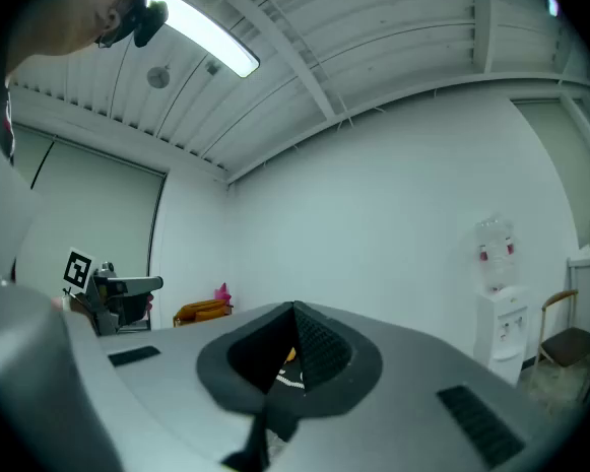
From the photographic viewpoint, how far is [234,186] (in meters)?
2.370

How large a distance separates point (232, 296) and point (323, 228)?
1615 millimetres

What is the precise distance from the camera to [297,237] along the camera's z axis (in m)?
1.579

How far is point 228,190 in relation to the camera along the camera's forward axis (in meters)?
2.366

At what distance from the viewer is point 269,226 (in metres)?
1.815

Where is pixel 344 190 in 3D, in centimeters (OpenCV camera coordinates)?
(46.4, -42.3, 134.9)

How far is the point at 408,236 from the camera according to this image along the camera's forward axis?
1.007 metres

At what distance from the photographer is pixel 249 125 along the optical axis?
1504mm

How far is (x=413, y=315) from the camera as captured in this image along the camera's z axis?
0.898 m

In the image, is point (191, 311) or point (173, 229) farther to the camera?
point (173, 229)

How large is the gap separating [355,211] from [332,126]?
1.093 metres

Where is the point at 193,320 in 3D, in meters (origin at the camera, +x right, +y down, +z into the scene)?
(-1.137, 0.964, 1.432)

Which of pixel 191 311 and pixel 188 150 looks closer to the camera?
pixel 191 311

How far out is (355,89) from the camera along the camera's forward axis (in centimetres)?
108.8

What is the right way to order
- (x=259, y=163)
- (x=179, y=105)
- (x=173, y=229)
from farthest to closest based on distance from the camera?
(x=259, y=163) → (x=173, y=229) → (x=179, y=105)

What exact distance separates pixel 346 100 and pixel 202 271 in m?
2.616

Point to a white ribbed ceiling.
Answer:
[376,52]

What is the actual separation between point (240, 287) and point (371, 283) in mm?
1625
